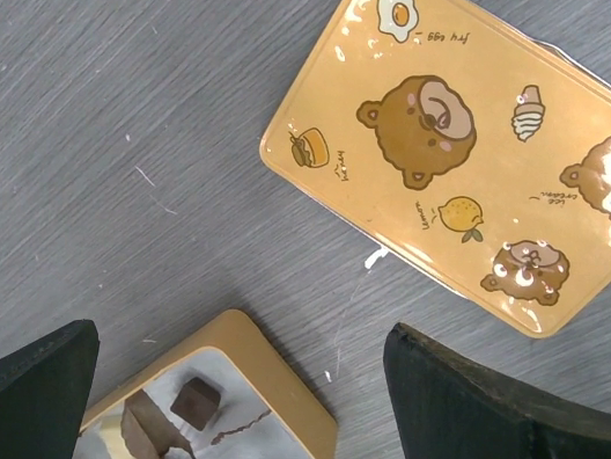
Compared with the jaws, the yellow lid seen at column 502, row 161 is off to the right.
The along-axis distance from the fingertips to the yellow lid seen at column 502, row 161 works out to 4.6 inches.
